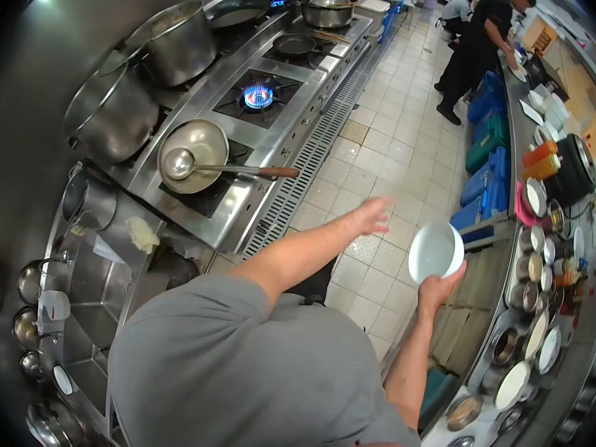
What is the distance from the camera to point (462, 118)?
1.868 metres

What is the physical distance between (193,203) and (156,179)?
239mm

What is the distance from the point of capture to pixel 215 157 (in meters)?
0.803

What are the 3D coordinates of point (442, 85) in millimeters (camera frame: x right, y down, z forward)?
(1629, -1569, 1856)

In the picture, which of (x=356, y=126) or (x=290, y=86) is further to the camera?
(x=356, y=126)

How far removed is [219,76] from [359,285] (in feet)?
5.082

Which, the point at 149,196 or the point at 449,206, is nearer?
the point at 149,196

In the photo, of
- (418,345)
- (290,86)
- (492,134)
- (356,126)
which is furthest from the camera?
(356,126)

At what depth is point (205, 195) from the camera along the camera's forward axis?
0.807 m

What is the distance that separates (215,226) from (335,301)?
106.4cm

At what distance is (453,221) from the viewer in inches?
59.12

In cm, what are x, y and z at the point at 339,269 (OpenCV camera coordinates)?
(28.9, 32.5, 156.5)

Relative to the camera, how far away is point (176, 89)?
2.705 ft

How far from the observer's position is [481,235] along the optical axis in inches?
39.55

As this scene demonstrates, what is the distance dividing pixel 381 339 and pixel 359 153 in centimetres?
148.0

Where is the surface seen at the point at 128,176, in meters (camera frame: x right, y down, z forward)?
(-0.728, -0.202, 0.773)

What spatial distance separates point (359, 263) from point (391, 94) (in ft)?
5.895

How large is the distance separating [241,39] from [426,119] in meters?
1.897

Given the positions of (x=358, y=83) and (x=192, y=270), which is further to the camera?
(x=358, y=83)

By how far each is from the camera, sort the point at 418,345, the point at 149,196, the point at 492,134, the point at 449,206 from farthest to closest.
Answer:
1. the point at 449,206
2. the point at 492,134
3. the point at 149,196
4. the point at 418,345

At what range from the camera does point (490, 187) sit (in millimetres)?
978

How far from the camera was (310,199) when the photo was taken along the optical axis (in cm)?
171.4

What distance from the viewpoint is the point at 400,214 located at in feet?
5.385
